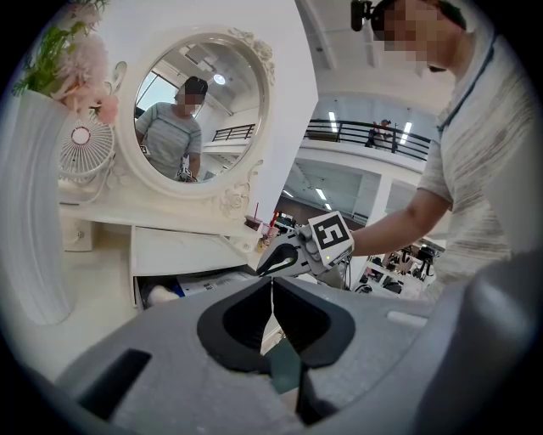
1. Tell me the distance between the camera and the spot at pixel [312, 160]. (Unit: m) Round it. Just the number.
2.7
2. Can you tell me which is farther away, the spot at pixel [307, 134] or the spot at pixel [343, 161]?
spot at pixel [307, 134]
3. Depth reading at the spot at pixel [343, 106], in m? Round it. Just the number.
2.9
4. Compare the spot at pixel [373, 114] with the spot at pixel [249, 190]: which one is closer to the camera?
spot at pixel [249, 190]
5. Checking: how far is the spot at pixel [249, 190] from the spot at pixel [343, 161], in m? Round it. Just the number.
2.6
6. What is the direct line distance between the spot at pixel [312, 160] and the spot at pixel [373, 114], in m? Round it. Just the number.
2.6
